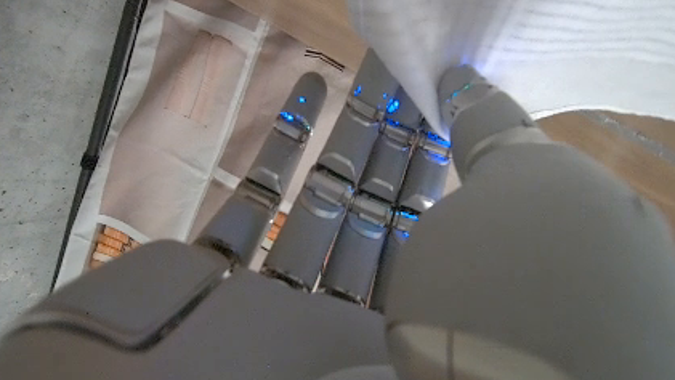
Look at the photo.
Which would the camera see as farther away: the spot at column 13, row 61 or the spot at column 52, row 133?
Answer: The spot at column 52, row 133
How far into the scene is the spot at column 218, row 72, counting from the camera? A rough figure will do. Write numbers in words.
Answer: Sixty centimetres
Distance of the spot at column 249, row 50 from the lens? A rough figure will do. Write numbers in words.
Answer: Fifty-nine centimetres
